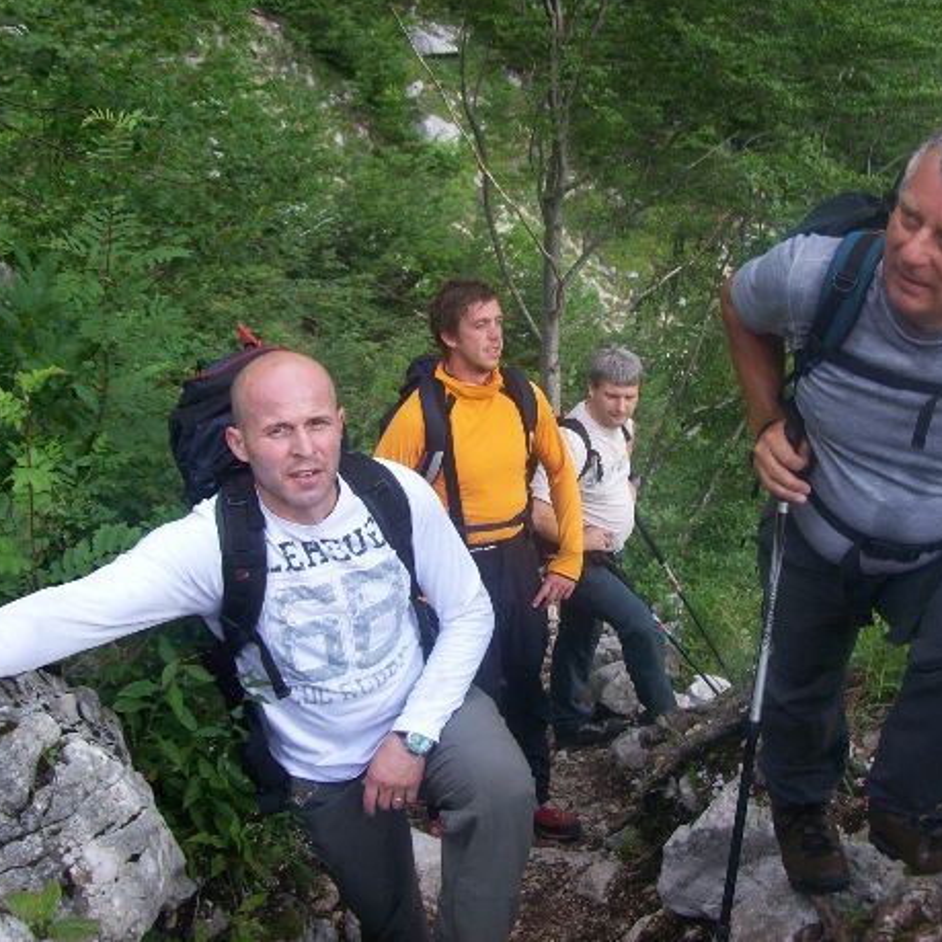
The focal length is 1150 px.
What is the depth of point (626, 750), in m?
6.156
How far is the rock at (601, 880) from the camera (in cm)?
482.4
